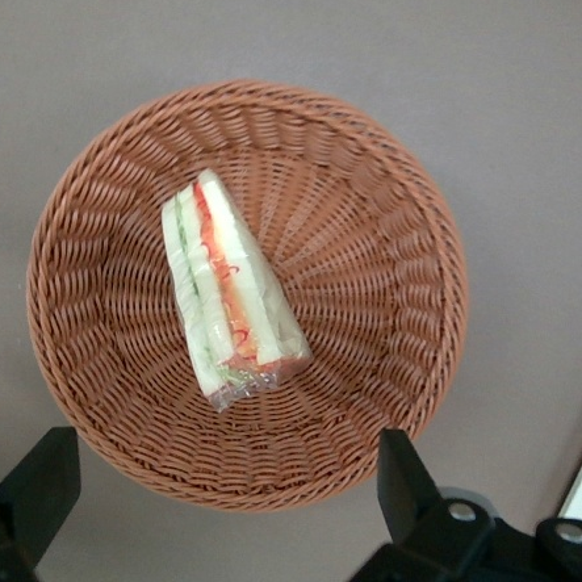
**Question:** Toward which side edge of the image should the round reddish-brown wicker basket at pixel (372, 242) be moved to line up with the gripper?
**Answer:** left

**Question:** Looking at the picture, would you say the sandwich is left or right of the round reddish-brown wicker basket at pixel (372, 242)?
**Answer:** left

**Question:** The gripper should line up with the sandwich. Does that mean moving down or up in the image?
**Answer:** up

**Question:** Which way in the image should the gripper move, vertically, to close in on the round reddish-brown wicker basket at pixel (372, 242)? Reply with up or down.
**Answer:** up

